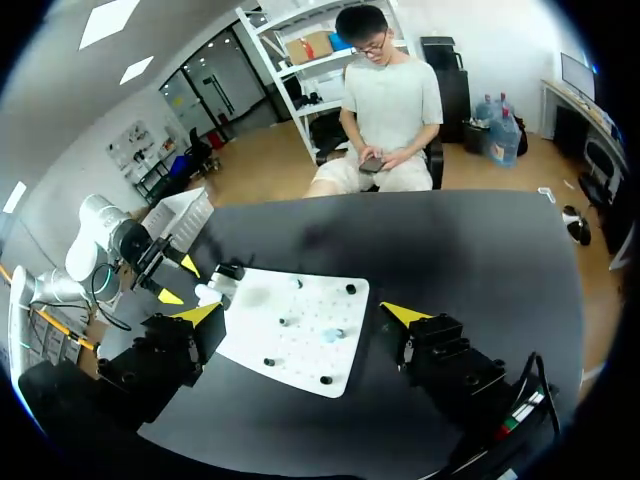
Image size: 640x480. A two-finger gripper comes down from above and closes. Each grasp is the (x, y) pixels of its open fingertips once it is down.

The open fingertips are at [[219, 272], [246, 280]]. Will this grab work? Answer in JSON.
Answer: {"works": true}

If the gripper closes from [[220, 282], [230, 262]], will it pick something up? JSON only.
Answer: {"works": true}

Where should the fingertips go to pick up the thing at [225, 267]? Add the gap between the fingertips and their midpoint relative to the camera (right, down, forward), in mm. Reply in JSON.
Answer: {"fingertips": [[227, 284], [238, 264]], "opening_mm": 43, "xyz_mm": [-138, 75, 367]}

